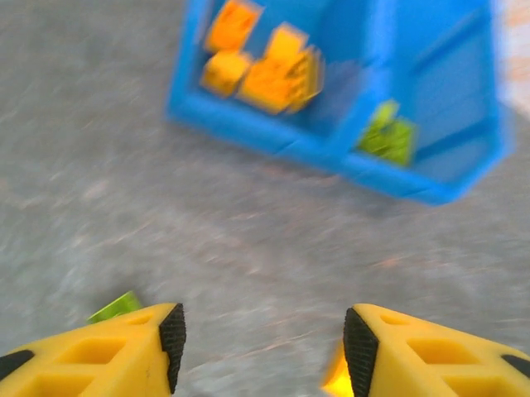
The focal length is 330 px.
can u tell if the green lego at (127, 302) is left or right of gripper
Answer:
left
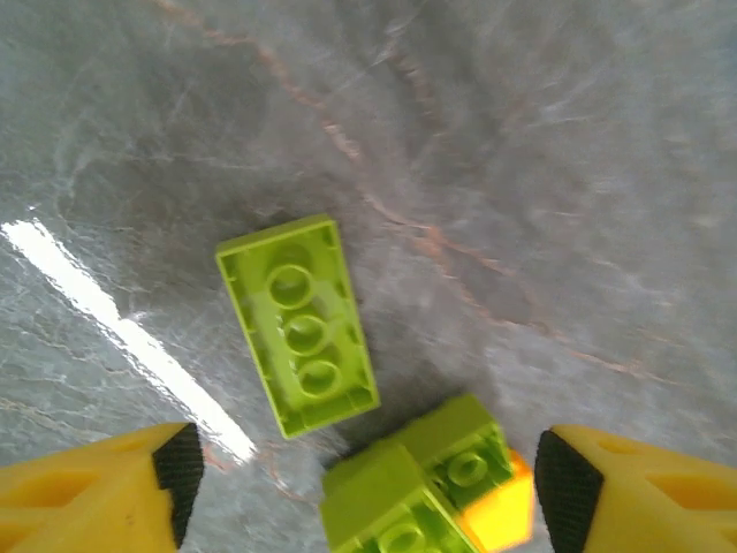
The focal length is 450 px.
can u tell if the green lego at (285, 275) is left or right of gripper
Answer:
left
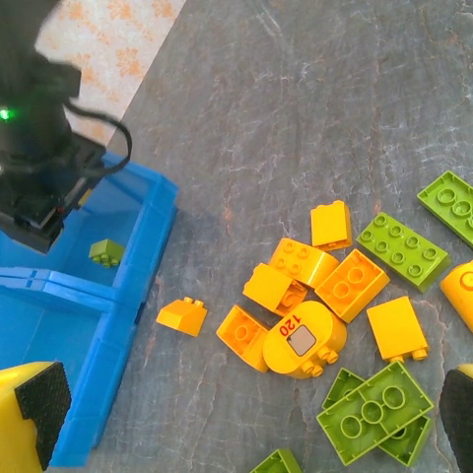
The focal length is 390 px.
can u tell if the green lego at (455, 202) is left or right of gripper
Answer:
right
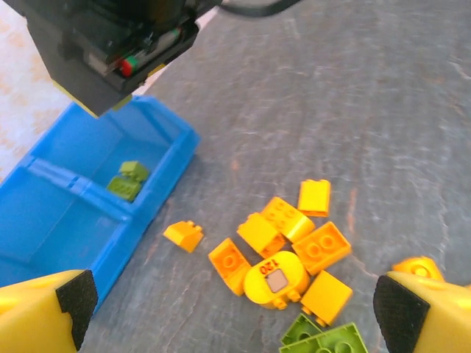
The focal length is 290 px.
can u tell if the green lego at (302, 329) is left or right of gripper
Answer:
right
